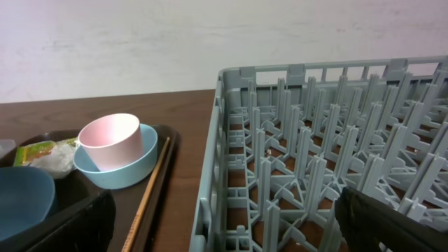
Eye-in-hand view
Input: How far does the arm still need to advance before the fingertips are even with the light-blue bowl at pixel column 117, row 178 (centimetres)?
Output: 16.6 centimetres
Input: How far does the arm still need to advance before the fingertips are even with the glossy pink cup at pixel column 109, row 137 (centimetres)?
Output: 21.3 centimetres
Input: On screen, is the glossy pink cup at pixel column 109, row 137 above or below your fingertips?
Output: above
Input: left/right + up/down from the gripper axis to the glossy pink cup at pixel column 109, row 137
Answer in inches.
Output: left by 6.4 inches, down by 3.1 inches
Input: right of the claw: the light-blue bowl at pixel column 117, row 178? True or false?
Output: false
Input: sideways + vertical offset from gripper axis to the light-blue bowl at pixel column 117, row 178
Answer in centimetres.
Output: left by 13.8 centimetres, down by 11.5 centimetres
